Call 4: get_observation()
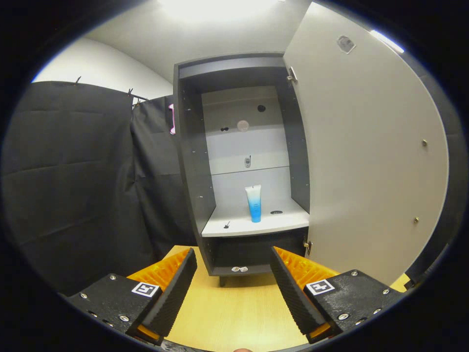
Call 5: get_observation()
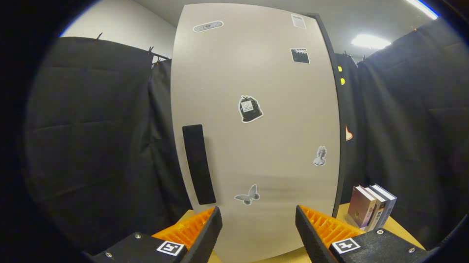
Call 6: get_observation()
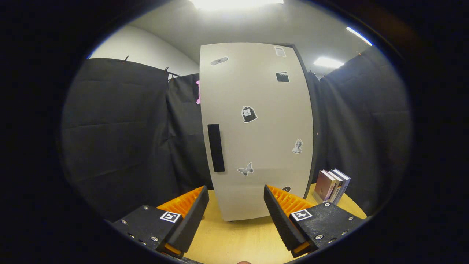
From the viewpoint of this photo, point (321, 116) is 104.5cm away.
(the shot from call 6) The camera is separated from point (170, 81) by 89.8cm.
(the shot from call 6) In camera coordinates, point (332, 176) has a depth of 45.2cm.
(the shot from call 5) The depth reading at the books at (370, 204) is 35.0cm.
